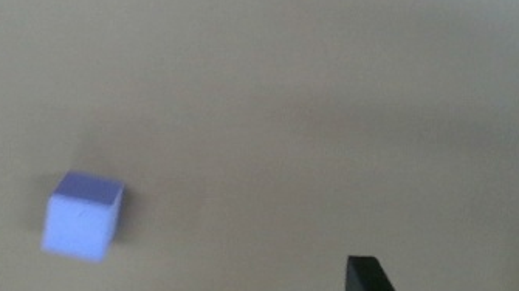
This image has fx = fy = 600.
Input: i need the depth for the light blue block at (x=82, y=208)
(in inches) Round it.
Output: around 23 in
